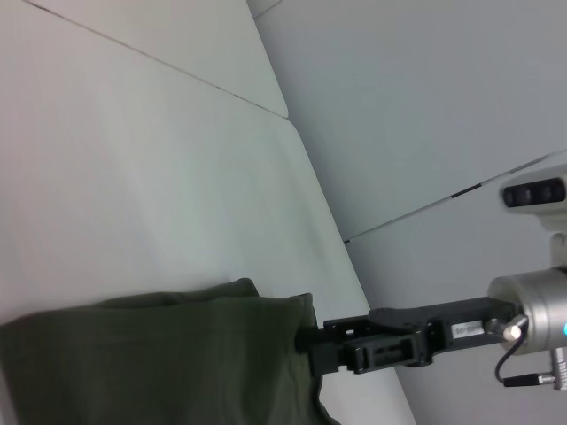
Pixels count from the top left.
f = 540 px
[request] Let me know the depth of the point at (291,391).
[reply] Looks like 0.431 meters.
[request] Let me know the depth of the point at (464,211).
[reply] Maybe 0.751 meters.
[request] How far does the point at (303,119) lie from the point of view of this shot?
[reply] That's 0.839 meters.
[request] what depth is the point at (268,96) at
[reply] Close to 0.760 meters.
[request] Check which of the point at (305,233) and the point at (55,362) is farther from the camera.
[reply] The point at (305,233).
